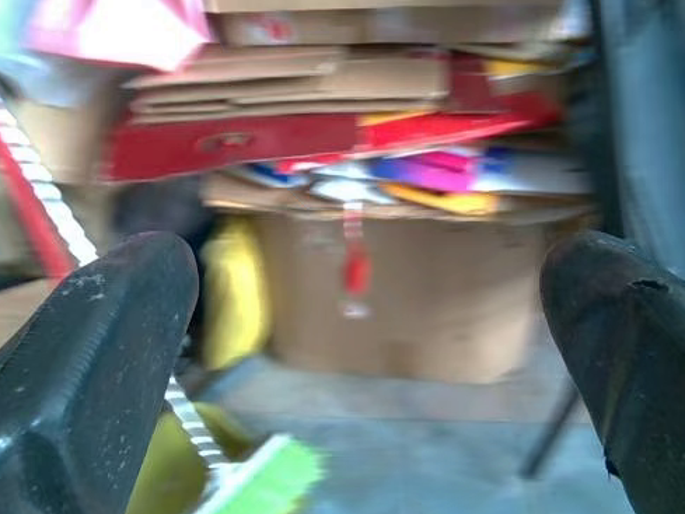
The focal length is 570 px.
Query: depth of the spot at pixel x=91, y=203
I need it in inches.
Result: approximately 32.9 inches
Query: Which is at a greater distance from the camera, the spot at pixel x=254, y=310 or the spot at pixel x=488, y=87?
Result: the spot at pixel x=254, y=310
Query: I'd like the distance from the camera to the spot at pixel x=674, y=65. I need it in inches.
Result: approximately 30.0 inches
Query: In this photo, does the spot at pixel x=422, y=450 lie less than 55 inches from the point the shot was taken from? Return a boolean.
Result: true
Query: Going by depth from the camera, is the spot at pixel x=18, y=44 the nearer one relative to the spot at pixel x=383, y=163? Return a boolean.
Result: false
